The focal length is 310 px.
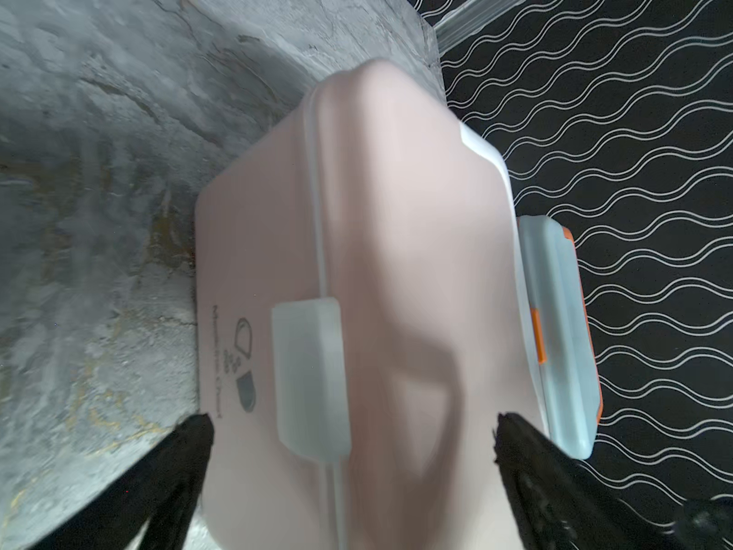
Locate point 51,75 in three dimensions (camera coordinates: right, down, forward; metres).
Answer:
(-0.162, -0.096, 0.147)

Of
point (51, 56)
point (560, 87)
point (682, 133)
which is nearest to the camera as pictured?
point (51, 56)

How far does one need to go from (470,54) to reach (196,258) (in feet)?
2.110

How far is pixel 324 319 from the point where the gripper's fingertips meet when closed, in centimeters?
3.5

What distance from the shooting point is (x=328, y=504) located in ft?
0.337

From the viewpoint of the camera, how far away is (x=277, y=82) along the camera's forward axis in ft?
0.854

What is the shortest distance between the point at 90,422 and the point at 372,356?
151 millimetres

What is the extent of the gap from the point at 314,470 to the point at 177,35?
0.849 ft

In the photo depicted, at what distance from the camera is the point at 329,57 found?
0.319 meters

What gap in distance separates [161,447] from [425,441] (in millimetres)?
76

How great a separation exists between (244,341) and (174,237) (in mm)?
89

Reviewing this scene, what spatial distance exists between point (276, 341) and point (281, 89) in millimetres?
230

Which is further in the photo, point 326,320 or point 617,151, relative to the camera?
point 617,151

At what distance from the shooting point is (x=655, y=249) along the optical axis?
0.435 m

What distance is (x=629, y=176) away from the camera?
449mm

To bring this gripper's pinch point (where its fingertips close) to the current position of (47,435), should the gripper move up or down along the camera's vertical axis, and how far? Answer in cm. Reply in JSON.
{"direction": "down", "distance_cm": 2.2}

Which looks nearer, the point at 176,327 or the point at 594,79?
the point at 176,327

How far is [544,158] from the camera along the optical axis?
0.517 m

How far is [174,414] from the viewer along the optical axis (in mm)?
176

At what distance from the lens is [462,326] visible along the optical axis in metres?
0.130

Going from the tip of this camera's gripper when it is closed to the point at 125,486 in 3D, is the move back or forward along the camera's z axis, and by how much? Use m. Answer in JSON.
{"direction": "back", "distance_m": 0.031}

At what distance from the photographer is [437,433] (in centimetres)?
10.7

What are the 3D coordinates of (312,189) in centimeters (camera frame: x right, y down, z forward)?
(-2.0, -3.0, 11.2)

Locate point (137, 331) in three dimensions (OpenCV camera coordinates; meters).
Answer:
(-0.126, 0.029, 0.166)

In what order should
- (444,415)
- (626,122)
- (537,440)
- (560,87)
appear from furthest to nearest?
(560,87)
(626,122)
(444,415)
(537,440)

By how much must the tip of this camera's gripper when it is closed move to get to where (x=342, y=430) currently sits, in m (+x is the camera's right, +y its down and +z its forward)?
(-0.005, 0.000, 0.004)

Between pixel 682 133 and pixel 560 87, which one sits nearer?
pixel 682 133
